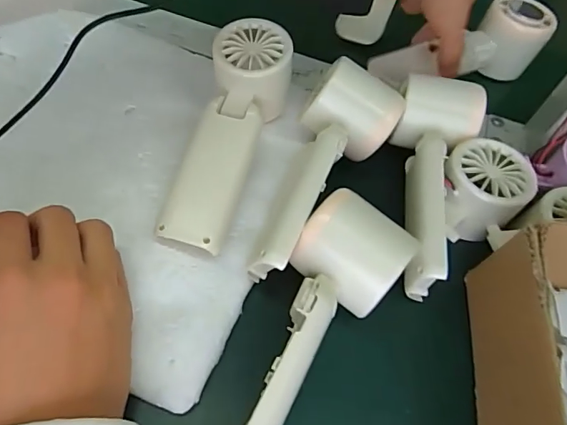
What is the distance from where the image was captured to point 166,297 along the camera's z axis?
25.1cm

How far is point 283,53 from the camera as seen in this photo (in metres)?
0.293

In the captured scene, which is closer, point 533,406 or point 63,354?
point 63,354

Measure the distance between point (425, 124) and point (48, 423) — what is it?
0.913 feet

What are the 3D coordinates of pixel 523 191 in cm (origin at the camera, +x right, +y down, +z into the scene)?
(14.9, -1.4, 28.4)

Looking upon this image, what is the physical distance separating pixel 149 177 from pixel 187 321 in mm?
103

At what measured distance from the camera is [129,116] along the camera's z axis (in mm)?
316

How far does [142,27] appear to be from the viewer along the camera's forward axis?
379 mm

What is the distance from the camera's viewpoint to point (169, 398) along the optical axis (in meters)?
0.229

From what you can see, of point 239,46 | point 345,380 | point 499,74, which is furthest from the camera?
point 499,74

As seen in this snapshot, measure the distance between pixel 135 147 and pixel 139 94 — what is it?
5.1cm

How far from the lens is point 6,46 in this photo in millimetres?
333

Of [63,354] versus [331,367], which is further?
[331,367]

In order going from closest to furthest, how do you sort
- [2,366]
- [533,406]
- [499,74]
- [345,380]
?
[2,366] < [533,406] < [345,380] < [499,74]

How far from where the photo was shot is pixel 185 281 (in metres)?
0.256

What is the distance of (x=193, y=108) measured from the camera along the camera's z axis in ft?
1.070

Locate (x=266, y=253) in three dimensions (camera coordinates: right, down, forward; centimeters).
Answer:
(-1.0, 2.2, 23.9)

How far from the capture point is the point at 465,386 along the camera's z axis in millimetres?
257

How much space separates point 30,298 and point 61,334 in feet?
0.068

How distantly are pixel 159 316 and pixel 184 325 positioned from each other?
15 mm

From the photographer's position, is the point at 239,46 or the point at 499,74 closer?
the point at 239,46

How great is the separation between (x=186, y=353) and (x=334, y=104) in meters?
0.180

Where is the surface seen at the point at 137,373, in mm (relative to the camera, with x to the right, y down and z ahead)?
(-77, 84, 232)
